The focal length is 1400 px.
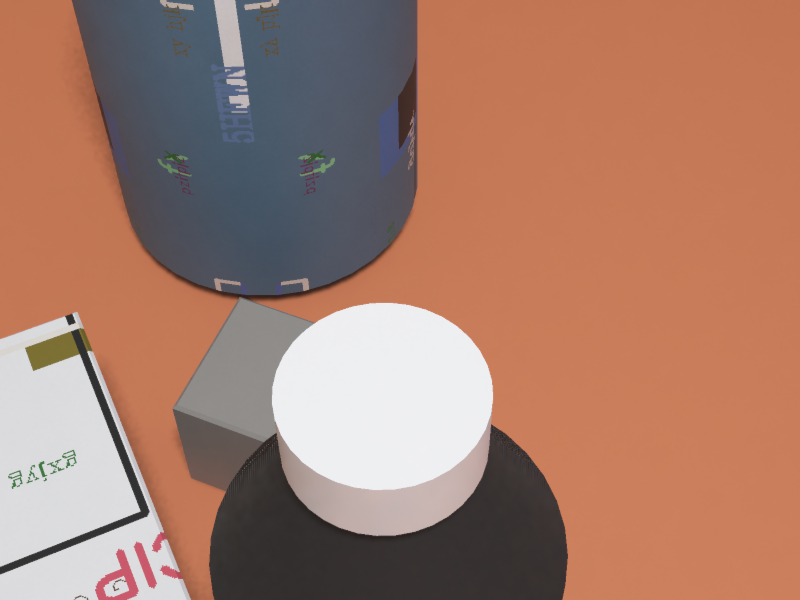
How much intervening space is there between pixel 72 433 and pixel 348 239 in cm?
10.3

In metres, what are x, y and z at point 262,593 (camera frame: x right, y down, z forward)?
(-0.021, 0.044, 0.211)

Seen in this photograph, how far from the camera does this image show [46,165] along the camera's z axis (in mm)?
420

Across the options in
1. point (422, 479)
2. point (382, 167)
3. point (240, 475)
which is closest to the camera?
point (422, 479)

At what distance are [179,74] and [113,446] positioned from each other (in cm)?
8.5

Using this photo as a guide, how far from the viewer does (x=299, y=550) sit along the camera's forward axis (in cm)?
20.3

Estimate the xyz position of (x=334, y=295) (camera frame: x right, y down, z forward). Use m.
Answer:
(-0.018, -0.001, 0.390)

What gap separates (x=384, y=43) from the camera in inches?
13.06

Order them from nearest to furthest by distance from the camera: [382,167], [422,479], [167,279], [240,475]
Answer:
[422,479] < [240,475] < [382,167] < [167,279]

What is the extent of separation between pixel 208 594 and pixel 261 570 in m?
0.133

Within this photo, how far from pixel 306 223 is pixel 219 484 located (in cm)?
7.0

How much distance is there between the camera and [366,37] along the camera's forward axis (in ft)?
1.063

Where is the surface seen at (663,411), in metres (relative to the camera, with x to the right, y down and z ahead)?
(0.069, 0.029, 0.367)

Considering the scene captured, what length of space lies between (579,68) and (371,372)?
27.0cm

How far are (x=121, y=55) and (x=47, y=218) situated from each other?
99 millimetres

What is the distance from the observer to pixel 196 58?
312 mm

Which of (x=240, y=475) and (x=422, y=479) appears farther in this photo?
(x=240, y=475)

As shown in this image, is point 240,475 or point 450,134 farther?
point 450,134

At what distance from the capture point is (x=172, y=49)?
312mm

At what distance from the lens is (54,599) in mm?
278

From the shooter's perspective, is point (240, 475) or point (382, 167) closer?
point (240, 475)

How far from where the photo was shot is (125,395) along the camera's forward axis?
14.63 inches

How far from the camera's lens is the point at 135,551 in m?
0.284
